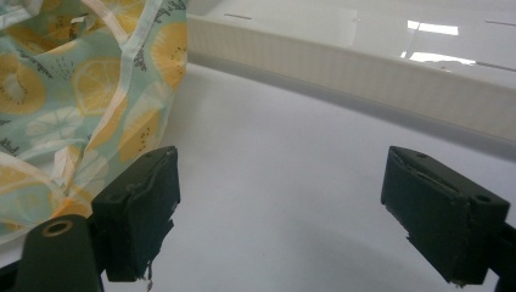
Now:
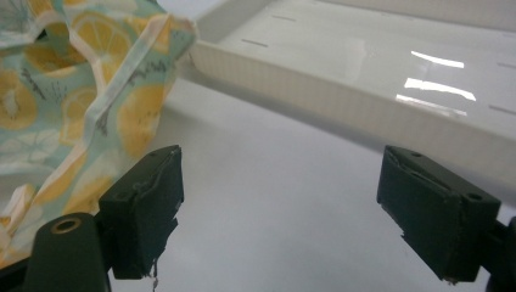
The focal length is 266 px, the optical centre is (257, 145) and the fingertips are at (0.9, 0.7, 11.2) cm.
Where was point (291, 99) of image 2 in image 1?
[283, 69]
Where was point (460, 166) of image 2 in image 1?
[463, 125]
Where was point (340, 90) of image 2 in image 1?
[336, 55]
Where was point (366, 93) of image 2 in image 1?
[361, 53]
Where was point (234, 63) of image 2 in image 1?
[223, 36]
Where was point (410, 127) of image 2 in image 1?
[410, 88]
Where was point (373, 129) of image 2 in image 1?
[371, 95]
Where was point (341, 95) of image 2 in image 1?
[337, 61]
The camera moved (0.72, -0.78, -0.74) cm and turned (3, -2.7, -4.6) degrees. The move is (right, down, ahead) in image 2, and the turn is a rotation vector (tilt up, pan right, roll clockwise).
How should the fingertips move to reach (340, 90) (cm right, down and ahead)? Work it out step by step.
In image 1: (336, 55)
Lens distortion: small
With the camera's turn undone = (336, 55) rotated by (-3, 2.7, 4.6) degrees = (355, 76)
Shift in x = 355 − 340 = 15 px
Pixels from centre = 355 − 257 = 98 px
Depth = (focal length × move right − pixels from centre × move ahead) ÷ shift = (266 × 0.72 − 98 × (-0.74)) ÷ 15 = (191.52 − (-72.52)) ÷ 15 = 264.04 ÷ 15 = 17.6 cm
Right of the camera = (x − centre x) × depth ÷ focal length = (340 − 257) × 17.6 ÷ 266 = 5.5 cm
Down from the camera = (y − centre y) × depth ÷ focal length = (90 − 145) × 17.6 ÷ 266 = -3.6 cm
From the fingertips = (right, down, depth) − fingertips = (5.5, -3.6, 17.6) − (0.9, 0.7, 11.2) = (4.6, -4.3, 6.4) cm
Between the fingers? no
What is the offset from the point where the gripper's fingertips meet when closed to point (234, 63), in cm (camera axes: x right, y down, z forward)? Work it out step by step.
In image 1: (223, 36)
Lens distortion: small
With the camera's turn undone = (223, 36) rotated by (-3, 2.7, 4.6) degrees = (244, 51)
Shift in y = 51 − 63 = -12 px
Pixels from centre = 51 − 145 = -94 px
Depth = (focal length × move down − pixels from centre × move ahead) ÷ shift = (266 × (-0.78) − (-94) × (-0.74)) ÷ (-12) = (-207.48 − 69.56) ÷ (-12) = -277.04 ÷ (-12) = 23.1 cm
Right of the camera = (x − centre x) × depth ÷ focal length = (234 − 257) × 23.1 ÷ 266 = -2.0 cm
Down from the camera = (y − centre y) × depth ÷ focal length = (63 − 145) × 23.1 ÷ 266 = -7.1 cm
From the fingertips = (right, down, depth) − fingertips = (-2.0, -7.1, 23.1) − (0.9, 0.7, 11.2) = (-2.9, -7.8, 11.9) cm
Between the fingers? no
